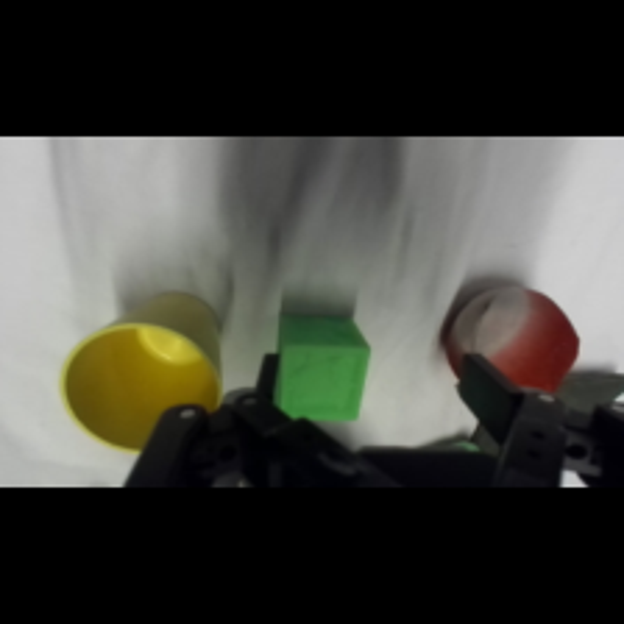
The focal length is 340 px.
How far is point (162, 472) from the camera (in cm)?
7.9
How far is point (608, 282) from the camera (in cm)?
27.1
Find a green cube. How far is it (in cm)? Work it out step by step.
Pixel: (324, 363)
Opposite edges: (320, 419), (325, 319)
Span in the image = √((325 − 320)² + (419 − 319)²) = 100 px
Physical span ≈ 6.9 cm
Distance = focal length × physical span / span in the image = 340 × 6.9 / 100 = 23.5 cm
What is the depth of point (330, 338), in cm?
22.1
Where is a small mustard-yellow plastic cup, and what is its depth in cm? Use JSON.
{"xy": [162, 355], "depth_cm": 25.0}
